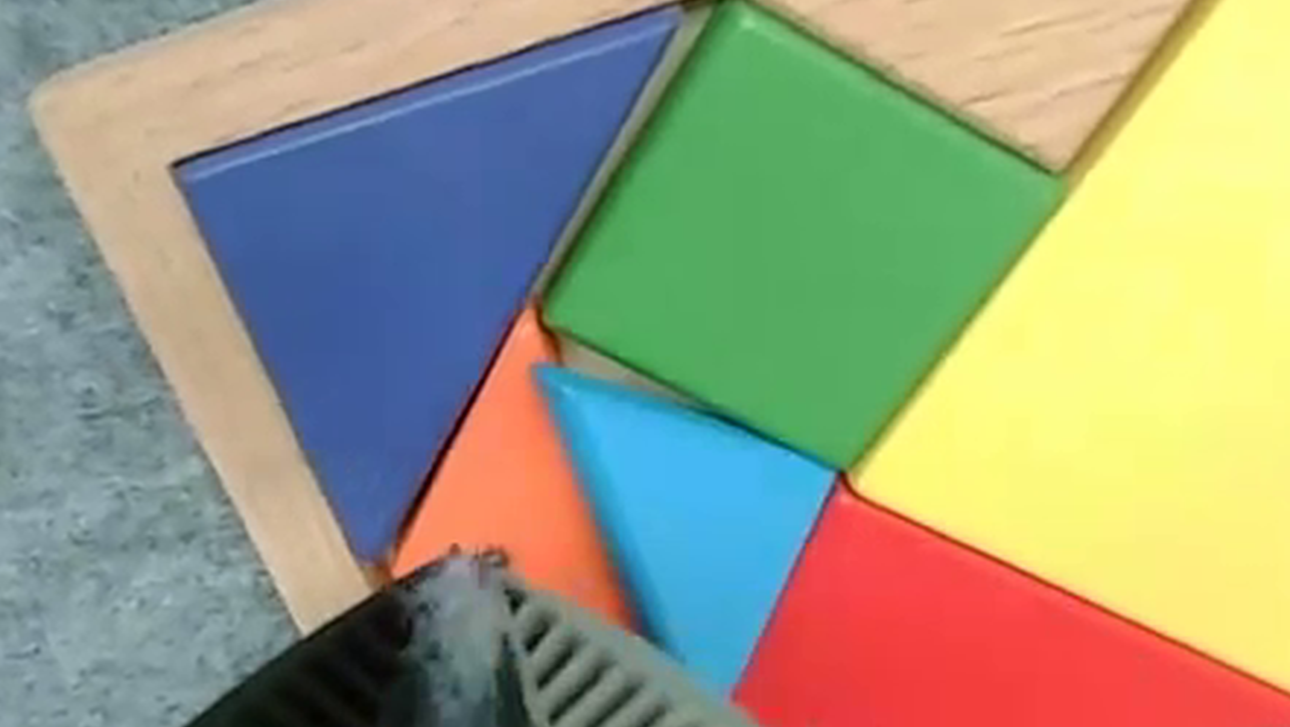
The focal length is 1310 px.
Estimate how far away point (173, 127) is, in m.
0.119
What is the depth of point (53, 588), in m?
0.157
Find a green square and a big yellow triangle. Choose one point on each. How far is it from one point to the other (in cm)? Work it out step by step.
Green square: at (804, 232), depth ≈ 12.1 cm
Big yellow triangle: at (1183, 407), depth ≈ 13.0 cm
Difference in the image plane ≈ 4.3 cm
Depth difference = 13.0 - 12.1 = 0.9 cm
Straight-line distance = sqrt(difference in the image plane^2 + depth difference^2) = sqrt(4.3^2 + 0.9^2) = 4.4 cm
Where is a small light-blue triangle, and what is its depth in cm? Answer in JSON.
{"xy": [687, 509], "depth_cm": 13.6}
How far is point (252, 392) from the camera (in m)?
0.133
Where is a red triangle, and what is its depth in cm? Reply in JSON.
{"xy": [990, 667], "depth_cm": 14.7}
